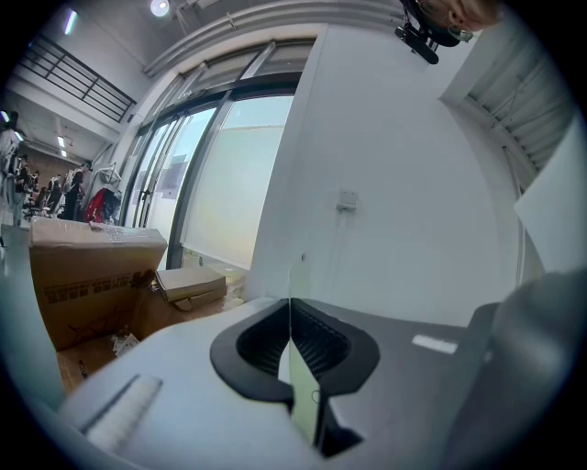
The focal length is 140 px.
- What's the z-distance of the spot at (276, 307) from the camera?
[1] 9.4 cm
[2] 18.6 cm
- [1]
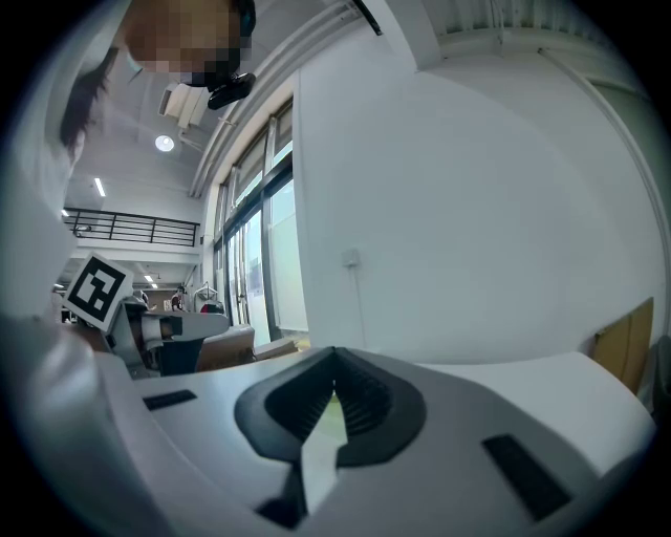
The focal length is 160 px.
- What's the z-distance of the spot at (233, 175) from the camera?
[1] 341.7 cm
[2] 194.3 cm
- [1]
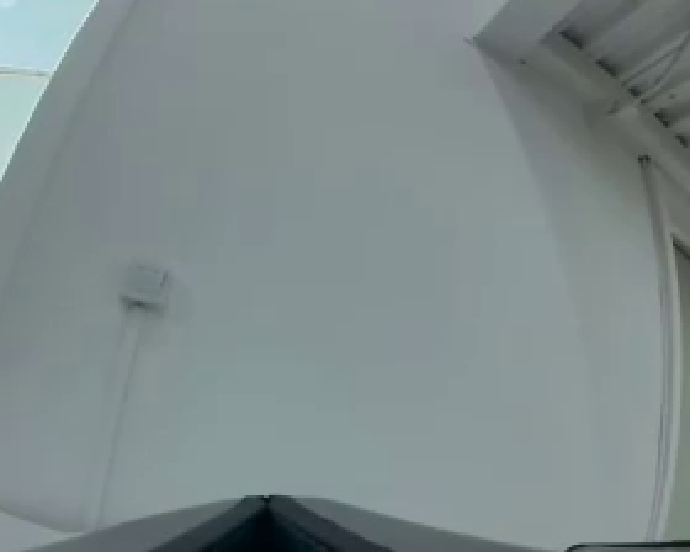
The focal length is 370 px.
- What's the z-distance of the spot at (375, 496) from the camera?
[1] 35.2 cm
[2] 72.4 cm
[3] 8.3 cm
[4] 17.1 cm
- [2]
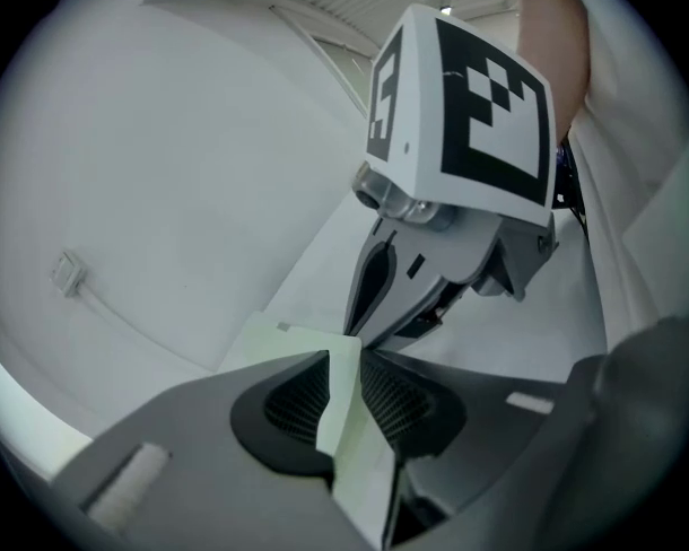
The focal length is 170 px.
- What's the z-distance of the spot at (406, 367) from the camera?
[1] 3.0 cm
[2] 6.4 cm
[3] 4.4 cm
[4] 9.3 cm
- [2]
